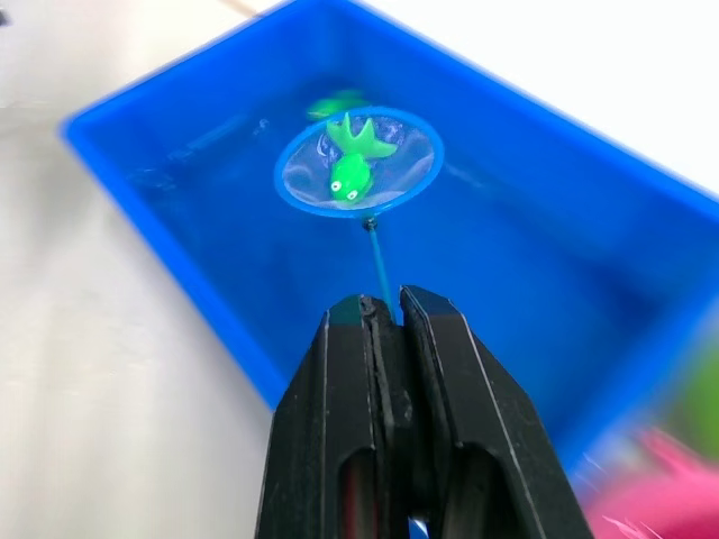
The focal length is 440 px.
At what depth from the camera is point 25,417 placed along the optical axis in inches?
9.44

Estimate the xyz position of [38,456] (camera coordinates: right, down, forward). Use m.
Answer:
(-0.169, 0.101, 0.229)

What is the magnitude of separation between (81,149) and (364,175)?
15.9 centimetres

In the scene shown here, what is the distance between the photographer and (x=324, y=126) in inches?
8.05

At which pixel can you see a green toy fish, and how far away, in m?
(349, 174), 0.198 m

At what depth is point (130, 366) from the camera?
0.25m

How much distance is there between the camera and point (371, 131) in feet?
0.65

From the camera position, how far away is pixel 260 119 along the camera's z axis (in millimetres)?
298

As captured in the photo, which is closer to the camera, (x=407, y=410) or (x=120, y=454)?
(x=407, y=410)

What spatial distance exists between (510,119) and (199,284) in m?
0.17

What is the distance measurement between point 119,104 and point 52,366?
0.16 metres

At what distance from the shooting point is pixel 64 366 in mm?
253

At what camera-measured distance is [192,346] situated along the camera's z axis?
0.25 meters

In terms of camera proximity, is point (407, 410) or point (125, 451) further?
point (125, 451)

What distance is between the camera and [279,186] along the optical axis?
199 mm

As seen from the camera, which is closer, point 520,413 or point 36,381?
point 520,413

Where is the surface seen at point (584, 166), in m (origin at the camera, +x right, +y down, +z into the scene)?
(0.107, -0.047, 0.207)

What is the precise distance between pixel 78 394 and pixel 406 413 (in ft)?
0.82
